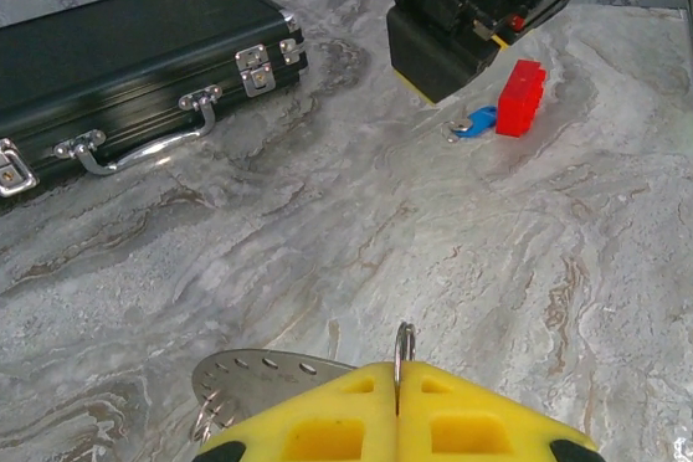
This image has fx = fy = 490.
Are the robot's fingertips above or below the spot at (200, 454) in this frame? above
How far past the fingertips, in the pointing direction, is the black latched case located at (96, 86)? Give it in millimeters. 286 mm
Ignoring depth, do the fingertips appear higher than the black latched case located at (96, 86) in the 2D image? no
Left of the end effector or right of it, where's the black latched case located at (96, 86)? left
